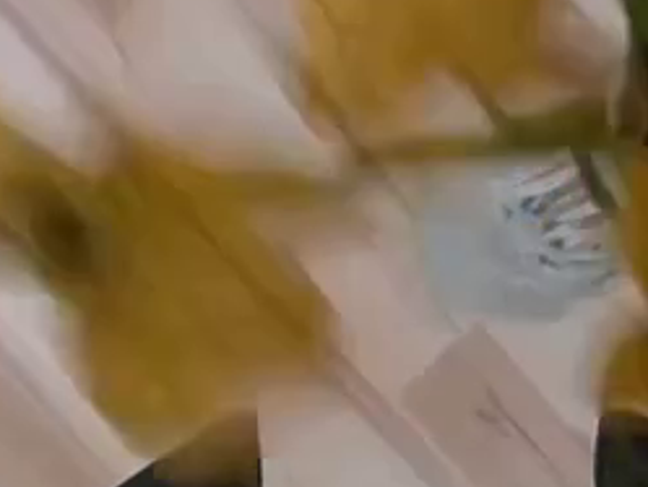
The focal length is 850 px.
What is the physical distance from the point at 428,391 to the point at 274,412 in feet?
0.192

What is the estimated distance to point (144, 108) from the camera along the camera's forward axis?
31.7 centimetres

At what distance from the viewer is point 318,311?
31.5 centimetres

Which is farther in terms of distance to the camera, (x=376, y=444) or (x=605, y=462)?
(x=376, y=444)

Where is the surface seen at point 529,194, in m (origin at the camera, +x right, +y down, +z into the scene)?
(0.082, -0.019, 0.335)

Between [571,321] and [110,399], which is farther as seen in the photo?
[571,321]

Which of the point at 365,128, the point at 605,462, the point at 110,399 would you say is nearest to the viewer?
the point at 605,462

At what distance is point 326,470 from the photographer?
0.306 m

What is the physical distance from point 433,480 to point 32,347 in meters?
0.153

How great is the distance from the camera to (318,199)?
1.056ft

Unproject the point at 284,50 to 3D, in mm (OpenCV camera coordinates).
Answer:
(-15, -73, 329)

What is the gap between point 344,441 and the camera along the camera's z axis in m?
0.308

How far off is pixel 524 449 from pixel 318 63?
6.61 inches

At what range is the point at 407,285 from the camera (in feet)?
1.055

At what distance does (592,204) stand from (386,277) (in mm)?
91

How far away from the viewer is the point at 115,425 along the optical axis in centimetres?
29.7

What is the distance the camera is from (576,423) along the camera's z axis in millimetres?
323

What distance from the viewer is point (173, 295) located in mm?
302

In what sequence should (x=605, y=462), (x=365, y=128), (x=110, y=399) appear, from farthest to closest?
(x=365, y=128) > (x=110, y=399) > (x=605, y=462)

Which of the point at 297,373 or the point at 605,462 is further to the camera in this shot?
the point at 297,373

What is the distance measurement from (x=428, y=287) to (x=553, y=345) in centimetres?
5.5

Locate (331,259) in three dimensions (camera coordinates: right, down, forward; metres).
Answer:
(0.003, 0.006, 0.319)

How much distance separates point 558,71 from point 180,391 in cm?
19.6
